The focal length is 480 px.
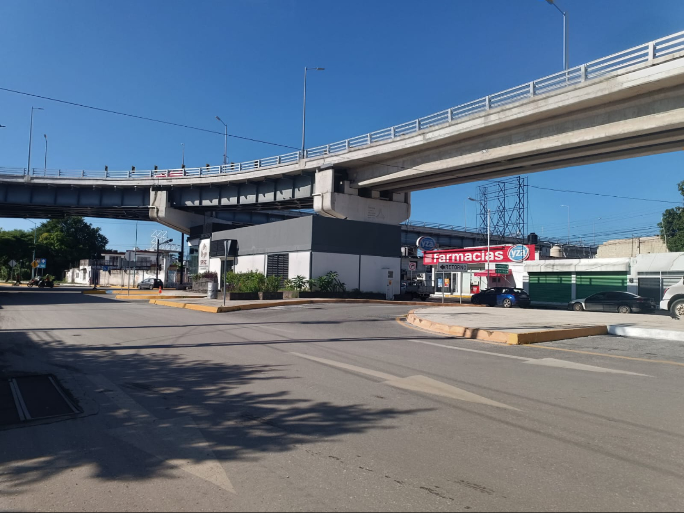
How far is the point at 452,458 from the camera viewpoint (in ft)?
14.6

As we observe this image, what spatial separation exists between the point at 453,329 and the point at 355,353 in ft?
16.3

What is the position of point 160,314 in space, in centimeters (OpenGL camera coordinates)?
(-751, -242, -1995)

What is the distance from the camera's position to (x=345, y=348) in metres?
11.0

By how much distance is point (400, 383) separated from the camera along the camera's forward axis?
24.5 feet

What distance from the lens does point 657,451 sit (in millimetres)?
4664

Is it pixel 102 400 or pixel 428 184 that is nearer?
pixel 102 400

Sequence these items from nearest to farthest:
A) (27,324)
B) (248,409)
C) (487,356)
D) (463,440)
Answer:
(463,440), (248,409), (487,356), (27,324)

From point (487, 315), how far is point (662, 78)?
12.1 m

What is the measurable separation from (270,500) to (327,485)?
48cm

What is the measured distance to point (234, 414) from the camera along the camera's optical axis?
19.1 feet

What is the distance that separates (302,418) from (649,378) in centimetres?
607

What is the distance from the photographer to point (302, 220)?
34.3 meters

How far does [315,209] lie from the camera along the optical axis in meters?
39.6

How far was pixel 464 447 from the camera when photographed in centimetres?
473

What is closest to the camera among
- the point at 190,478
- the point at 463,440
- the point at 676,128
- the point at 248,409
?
the point at 190,478

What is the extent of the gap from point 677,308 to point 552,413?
18459 mm

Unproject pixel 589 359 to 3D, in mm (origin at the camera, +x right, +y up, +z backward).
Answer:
(5045, -2106, -9836)

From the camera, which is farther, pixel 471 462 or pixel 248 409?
pixel 248 409

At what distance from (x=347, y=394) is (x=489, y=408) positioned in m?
1.89

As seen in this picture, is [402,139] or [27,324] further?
[402,139]

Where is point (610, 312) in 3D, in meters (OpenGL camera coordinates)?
(14.69, -3.06, -26.39)

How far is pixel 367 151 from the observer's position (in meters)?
35.5
